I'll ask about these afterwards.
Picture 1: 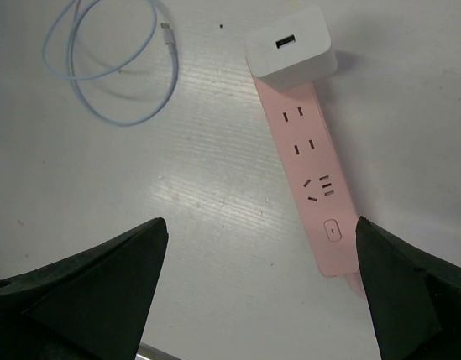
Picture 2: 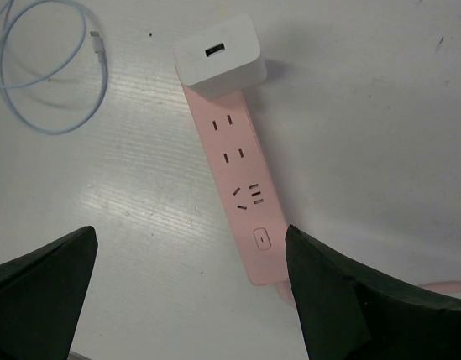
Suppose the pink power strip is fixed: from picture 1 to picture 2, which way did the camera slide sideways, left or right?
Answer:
right
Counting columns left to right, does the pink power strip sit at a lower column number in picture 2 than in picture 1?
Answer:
yes
